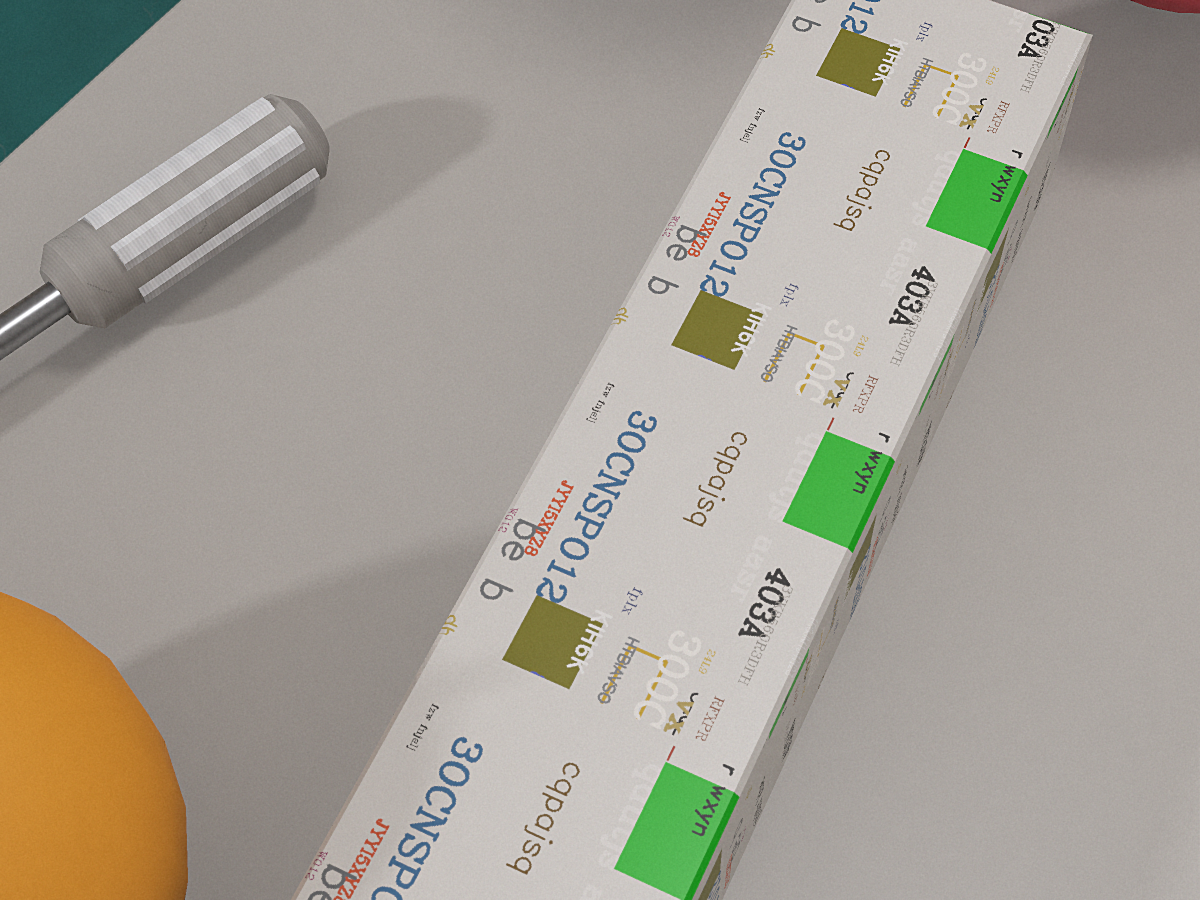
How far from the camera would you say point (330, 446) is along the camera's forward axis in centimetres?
31.8

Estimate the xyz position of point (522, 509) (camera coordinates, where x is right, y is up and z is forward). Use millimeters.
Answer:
(-10, -8, 269)

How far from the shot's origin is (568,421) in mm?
275

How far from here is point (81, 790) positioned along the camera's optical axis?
233 mm

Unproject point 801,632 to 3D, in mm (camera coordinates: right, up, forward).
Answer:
(26, -23, 260)

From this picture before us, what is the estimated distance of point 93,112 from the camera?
350 mm

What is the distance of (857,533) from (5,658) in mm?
108

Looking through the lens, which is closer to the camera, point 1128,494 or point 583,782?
point 583,782

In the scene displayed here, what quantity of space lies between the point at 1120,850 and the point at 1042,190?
4.26 inches

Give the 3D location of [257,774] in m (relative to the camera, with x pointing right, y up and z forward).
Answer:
(-0.049, -0.047, 0.292)

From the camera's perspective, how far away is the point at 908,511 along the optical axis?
310mm

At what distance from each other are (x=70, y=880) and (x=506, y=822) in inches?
2.06

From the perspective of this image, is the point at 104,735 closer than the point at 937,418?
Yes

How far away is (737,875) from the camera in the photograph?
0.284m

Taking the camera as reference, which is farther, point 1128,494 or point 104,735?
point 1128,494

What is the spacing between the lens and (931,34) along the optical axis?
30.6cm

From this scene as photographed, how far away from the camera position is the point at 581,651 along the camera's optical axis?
10.21 inches

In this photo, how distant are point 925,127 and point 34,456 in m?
0.146

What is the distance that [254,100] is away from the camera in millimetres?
351

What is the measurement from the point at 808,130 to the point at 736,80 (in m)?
0.055

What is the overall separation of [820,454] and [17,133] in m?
1.197
